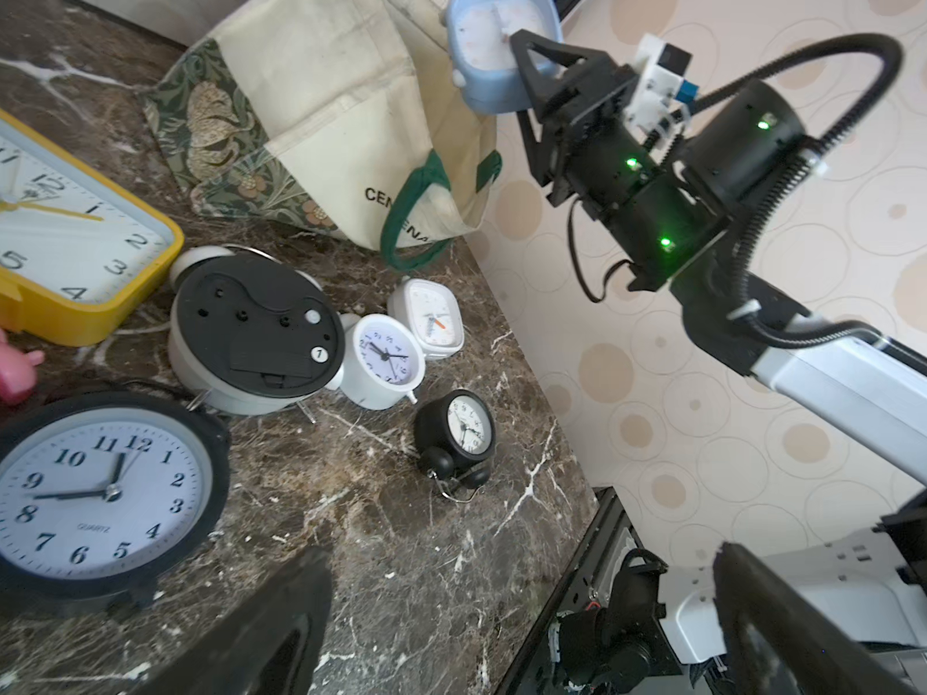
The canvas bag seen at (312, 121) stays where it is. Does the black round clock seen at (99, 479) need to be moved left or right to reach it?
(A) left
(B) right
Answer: B
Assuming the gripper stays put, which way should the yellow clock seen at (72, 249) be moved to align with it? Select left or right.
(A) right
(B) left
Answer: A
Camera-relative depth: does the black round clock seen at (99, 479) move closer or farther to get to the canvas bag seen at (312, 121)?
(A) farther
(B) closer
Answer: A
